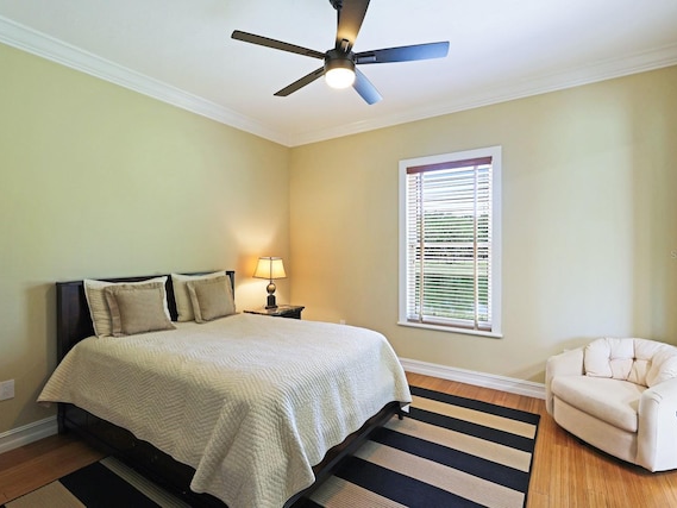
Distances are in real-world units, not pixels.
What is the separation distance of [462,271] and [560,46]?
6.63ft

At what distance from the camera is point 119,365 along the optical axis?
86.1 inches

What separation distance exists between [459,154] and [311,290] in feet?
7.90

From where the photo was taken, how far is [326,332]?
269cm

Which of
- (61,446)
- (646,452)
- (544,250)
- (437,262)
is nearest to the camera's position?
(646,452)

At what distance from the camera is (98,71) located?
2.80 metres

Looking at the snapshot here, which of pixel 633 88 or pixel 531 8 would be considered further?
pixel 633 88

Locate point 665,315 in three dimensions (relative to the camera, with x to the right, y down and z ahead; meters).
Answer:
(2.51, 0.48, 2.70)

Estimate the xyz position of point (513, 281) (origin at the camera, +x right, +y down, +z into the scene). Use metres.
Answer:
(1.64, 0.26, 3.30)

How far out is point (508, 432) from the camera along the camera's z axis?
2.59 meters

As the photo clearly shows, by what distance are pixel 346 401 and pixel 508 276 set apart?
2084 millimetres

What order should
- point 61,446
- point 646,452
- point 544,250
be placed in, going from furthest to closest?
point 544,250
point 61,446
point 646,452

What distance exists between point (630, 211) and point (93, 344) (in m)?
4.17

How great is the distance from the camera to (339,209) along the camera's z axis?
4340 millimetres

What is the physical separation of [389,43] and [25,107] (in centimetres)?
262

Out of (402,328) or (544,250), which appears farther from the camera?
(402,328)

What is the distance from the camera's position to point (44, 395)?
2.43 metres

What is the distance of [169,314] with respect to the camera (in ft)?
10.4

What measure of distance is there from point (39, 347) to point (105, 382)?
75 cm

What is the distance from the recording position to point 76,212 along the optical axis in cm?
272

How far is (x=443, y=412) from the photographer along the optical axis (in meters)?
2.92

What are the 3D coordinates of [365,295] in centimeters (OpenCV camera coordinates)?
(32, 50, 417)

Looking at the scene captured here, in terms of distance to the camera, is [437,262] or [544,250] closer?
[544,250]
